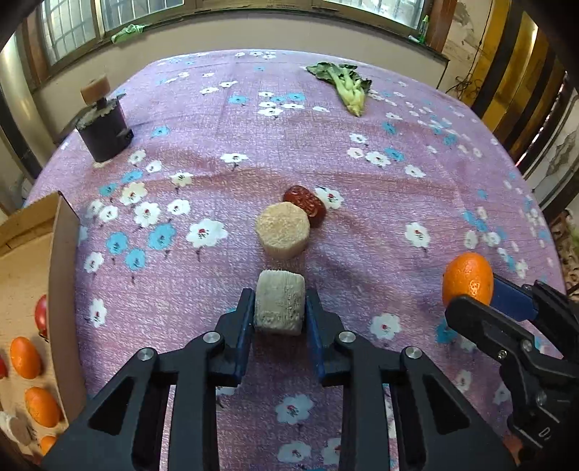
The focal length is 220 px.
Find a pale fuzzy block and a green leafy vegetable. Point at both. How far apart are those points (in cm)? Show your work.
Pale fuzzy block: pixel (280, 291), depth ≈ 10.5 cm
Green leafy vegetable: pixel (353, 89), depth ≈ 24.5 cm
Difference across the image ≈ 25.0 cm
Depth difference = 24.5 − 10.5 = 14.0 cm
Distance = √(difference across the image² + depth difference²) = √(25.0² + 14.0²) = 28.7 cm
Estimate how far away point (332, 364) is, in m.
0.069
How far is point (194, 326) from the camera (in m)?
0.116
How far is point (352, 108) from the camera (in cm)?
23.8
